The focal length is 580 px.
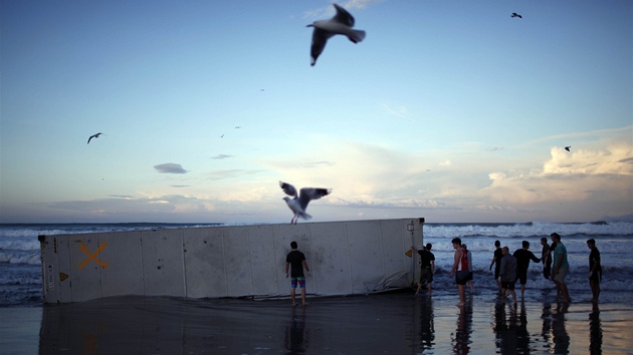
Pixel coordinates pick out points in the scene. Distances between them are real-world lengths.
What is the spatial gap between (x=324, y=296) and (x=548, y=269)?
259 inches

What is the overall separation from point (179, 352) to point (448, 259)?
20197mm

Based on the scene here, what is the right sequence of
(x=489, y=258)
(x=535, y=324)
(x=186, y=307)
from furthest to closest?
1. (x=489, y=258)
2. (x=186, y=307)
3. (x=535, y=324)

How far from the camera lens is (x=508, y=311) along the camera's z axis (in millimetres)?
14133

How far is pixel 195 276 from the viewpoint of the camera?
53.6ft

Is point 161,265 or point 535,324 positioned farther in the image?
point 161,265

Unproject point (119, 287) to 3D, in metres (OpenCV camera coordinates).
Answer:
(-5.56, 3.10, 16.20)

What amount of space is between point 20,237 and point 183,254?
3882 centimetres

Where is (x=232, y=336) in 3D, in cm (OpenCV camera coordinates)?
(-155, 294, 1061)

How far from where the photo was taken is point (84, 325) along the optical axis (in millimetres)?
12016

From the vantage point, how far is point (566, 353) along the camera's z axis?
9.12 meters

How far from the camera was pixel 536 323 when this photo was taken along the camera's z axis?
12.2 metres

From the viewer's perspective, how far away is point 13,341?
10.2 m

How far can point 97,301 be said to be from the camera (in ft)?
52.6

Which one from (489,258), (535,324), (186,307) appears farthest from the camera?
(489,258)

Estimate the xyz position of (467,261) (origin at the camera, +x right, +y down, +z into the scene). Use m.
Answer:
(3.83, 2.12, 14.55)

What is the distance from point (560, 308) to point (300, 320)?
6.87 meters

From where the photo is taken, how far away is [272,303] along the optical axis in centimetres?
1568

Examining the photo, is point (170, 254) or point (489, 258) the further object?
point (489, 258)

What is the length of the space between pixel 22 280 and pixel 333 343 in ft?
52.5

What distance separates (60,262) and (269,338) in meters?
8.86

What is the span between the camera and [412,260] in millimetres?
17344

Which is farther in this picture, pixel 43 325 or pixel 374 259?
pixel 374 259
